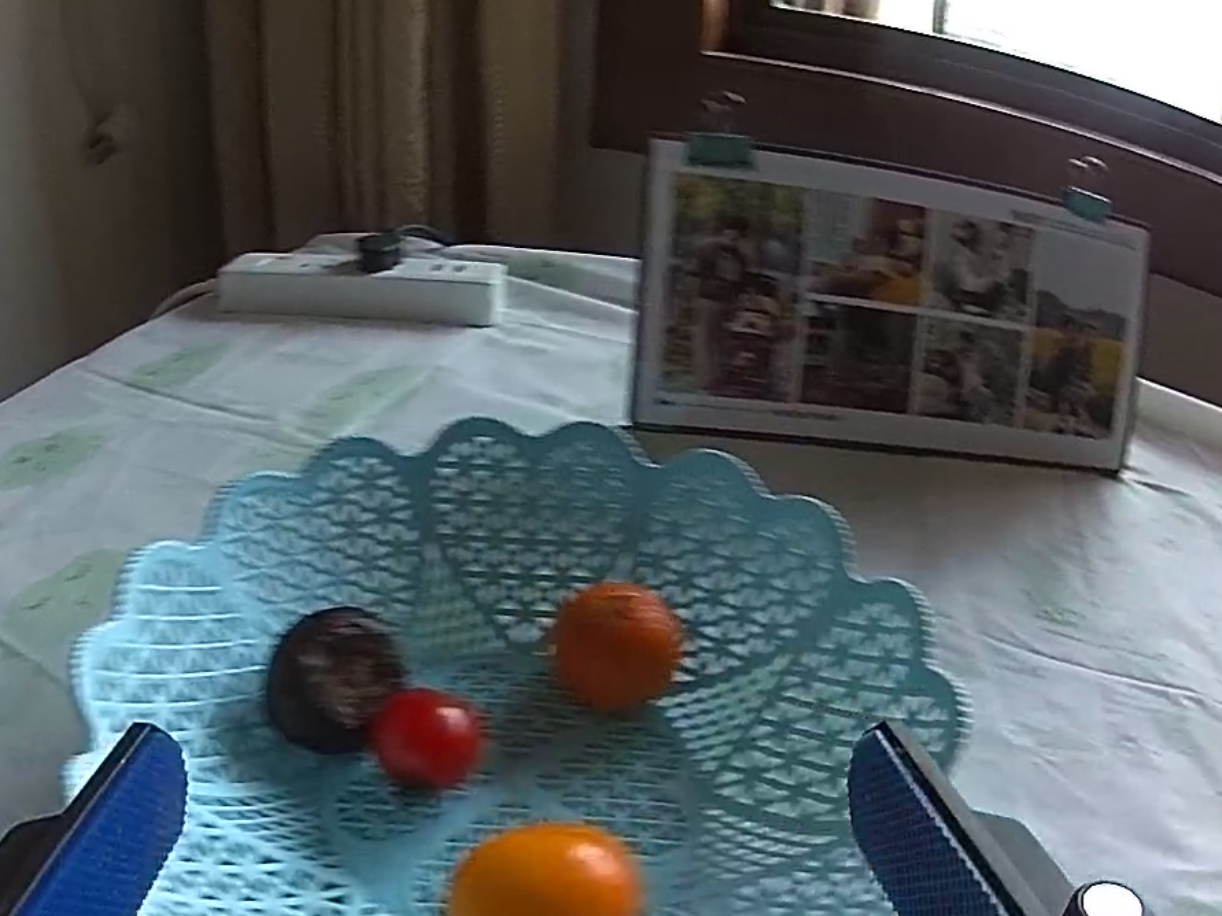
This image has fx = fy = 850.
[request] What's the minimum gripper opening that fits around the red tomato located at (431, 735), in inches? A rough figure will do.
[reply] I'd put it at 1 inch.
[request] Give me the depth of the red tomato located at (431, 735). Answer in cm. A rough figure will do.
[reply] It's 21 centimeters away.
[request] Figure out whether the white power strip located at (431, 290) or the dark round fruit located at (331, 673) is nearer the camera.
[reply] Should be the dark round fruit.
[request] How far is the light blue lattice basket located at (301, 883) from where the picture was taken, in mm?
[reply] Its depth is about 188 millimeters.
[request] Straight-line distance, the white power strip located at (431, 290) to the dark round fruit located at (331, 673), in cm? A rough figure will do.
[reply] It's about 34 centimeters.
